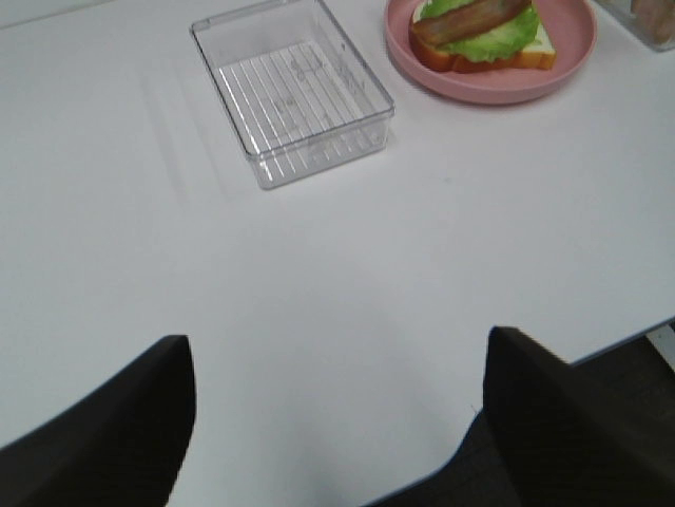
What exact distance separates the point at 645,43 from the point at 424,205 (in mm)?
322

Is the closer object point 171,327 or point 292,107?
point 171,327

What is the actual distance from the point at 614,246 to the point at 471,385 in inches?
6.61

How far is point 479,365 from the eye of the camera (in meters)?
0.36

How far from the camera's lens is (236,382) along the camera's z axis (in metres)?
0.36

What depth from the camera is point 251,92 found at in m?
0.52

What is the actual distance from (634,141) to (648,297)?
161mm

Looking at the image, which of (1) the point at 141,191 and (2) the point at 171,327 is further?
(1) the point at 141,191

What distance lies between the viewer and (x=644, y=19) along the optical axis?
0.54 metres

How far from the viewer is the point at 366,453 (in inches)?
13.09

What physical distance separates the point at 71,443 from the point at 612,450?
0.248ft

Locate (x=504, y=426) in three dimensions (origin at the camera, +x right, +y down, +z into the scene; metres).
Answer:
(0.035, 0.041, 0.110)

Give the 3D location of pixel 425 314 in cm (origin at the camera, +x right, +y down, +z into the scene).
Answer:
(6.7, 6.2, 38.5)

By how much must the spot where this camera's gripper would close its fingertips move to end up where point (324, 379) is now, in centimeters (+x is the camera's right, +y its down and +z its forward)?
(-0.8, 7.1, 23.9)

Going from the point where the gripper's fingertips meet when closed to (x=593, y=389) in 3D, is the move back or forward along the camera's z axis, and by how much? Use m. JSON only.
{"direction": "back", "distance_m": 0.031}

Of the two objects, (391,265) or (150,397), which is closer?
(150,397)

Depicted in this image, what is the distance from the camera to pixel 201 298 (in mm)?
397

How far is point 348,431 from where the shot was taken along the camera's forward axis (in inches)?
13.39

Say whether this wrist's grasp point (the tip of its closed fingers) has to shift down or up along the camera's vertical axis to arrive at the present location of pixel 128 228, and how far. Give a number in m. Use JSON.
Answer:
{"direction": "up", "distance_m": 0.033}

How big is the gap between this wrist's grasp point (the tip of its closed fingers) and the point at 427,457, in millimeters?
244

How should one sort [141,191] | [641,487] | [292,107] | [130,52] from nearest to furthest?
[641,487], [141,191], [292,107], [130,52]

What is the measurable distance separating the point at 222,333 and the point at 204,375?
0.03m

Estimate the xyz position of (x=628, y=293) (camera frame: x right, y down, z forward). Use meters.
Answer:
(0.218, 0.047, 0.392)

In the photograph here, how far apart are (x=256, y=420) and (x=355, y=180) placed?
0.22 meters

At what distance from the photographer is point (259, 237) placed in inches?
16.81

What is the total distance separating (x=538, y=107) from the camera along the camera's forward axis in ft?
1.65

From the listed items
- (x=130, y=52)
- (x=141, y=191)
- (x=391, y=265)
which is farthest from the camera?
(x=130, y=52)
